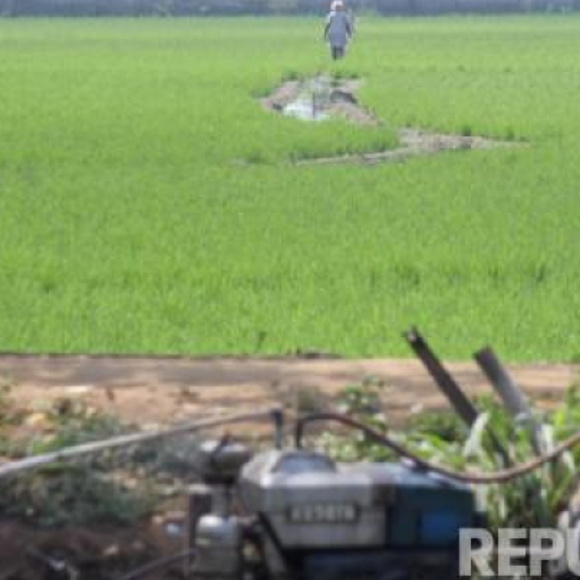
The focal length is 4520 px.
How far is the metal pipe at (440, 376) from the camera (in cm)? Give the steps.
Edge pixels: (407, 330), (474, 421)
True size: about 29.5 cm
Apparent size = sqrt((474 - 407)^2 + (421 - 330)^2) = 113 px
Depth = focal length * true size / apparent size = 4520 * 29.5 / 113 = 1180.0 cm
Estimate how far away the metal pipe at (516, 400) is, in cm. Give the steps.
Edge pixels: (479, 349), (546, 449)
True size: about 31.7 cm
Apparent size = sqrt((546 - 479)^2 + (449 - 349)^2) = 120 px
Depth = focal length * true size / apparent size = 4520 * 31.7 / 120 = 1194.0 cm
